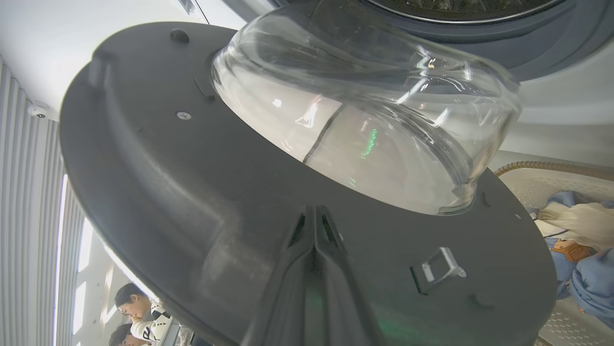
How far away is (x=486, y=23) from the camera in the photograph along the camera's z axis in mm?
271

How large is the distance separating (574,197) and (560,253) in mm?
93

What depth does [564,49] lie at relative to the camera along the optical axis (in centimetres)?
17.3

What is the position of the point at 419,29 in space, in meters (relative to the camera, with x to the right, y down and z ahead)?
(0.157, -0.201, 0.330)

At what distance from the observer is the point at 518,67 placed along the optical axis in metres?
0.23

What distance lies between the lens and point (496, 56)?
246mm

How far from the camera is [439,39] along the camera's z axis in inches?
12.42

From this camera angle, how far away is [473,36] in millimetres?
282

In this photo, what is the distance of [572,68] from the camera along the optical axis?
0.19 metres

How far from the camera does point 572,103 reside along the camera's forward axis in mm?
238

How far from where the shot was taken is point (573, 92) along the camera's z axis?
22.4cm

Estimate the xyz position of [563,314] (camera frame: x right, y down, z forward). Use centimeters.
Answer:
(36.3, 20.2, 31.3)

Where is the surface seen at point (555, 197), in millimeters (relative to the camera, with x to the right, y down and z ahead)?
(397, 41, 364)
